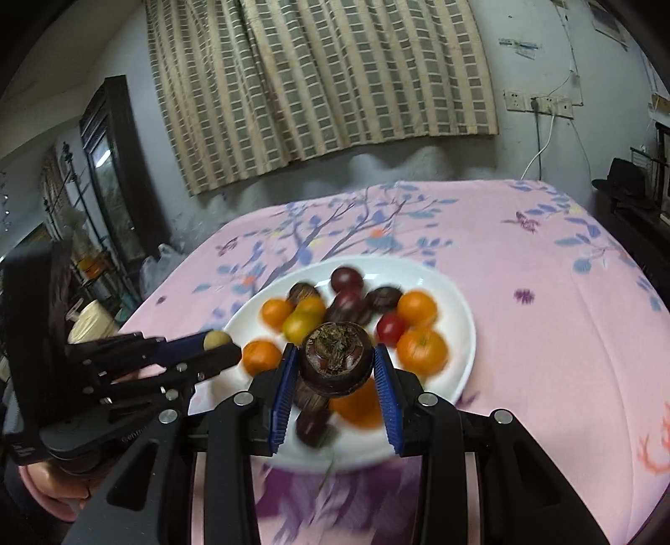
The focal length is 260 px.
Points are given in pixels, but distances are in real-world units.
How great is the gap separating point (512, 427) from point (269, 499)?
180 mm

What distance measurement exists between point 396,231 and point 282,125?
0.684m

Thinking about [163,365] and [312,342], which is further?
[163,365]

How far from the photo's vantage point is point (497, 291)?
249mm

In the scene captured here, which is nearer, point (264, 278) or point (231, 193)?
point (264, 278)

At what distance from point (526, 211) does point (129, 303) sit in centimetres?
251.9

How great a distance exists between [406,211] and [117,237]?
1.865 meters

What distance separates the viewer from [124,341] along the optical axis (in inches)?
5.48

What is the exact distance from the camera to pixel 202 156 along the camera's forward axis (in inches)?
37.34

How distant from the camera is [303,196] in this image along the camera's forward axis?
109.0cm

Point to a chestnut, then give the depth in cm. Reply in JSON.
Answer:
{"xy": [337, 356], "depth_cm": 11.0}

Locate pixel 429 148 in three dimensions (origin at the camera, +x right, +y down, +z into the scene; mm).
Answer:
(355, -520, 838)

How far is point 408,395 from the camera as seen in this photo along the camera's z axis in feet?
0.266

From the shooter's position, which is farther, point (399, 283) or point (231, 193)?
point (231, 193)

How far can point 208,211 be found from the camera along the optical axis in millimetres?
1243

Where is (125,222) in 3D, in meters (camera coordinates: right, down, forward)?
(-1.326, -0.394, 1.186)

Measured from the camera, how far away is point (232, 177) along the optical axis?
1.049 m

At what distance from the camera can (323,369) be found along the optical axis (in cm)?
10.8
